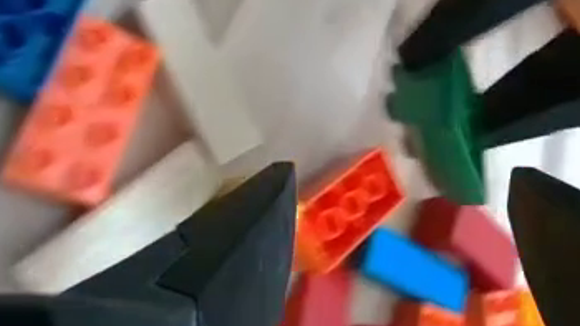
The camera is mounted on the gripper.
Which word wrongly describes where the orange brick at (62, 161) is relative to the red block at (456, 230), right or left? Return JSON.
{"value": "right"}

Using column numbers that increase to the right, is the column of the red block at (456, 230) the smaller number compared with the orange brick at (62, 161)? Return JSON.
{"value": "no"}

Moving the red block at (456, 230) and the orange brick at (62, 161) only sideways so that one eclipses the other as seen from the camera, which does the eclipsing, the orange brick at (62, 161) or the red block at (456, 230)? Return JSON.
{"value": "the orange brick"}

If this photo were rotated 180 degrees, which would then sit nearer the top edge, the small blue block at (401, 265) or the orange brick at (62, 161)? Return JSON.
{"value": "the small blue block"}

